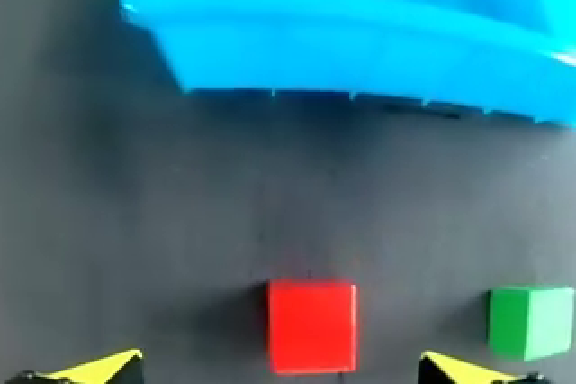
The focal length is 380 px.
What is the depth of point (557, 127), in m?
0.162
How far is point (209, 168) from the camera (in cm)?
14.9
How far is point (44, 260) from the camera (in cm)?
14.1
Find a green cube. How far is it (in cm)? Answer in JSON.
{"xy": [533, 323], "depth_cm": 12.4}
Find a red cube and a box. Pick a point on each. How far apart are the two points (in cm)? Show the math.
Red cube: at (314, 327), depth ≈ 11.9 cm
Box: at (389, 69), depth ≈ 12.6 cm
Offset in the image plane ≈ 9.4 cm
Depth offset = 12.6 − 11.9 = 0.7 cm
Straight-line distance = √(offset in the image plane² + depth offset²) = √(9.4² + 0.7²) = 9.4 cm
